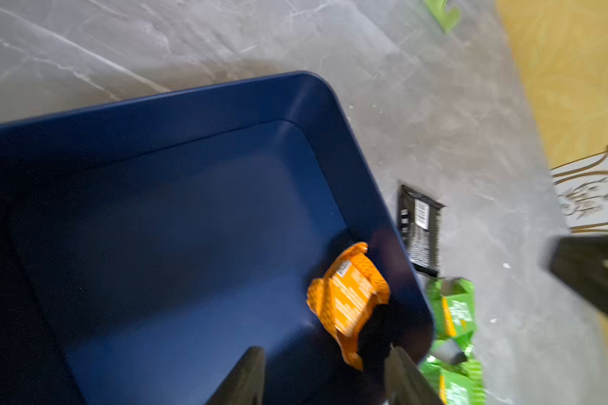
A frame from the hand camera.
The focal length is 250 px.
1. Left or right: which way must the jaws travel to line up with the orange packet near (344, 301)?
Right, no doubt.
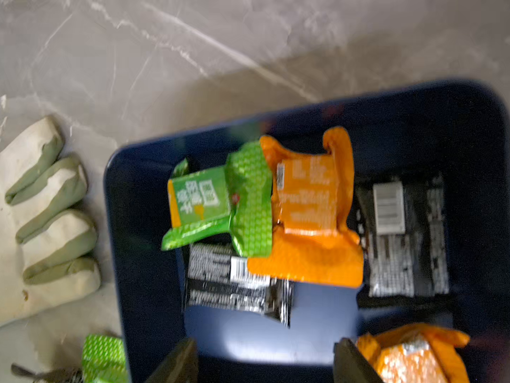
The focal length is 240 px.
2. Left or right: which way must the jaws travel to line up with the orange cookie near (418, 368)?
Right, no doubt.
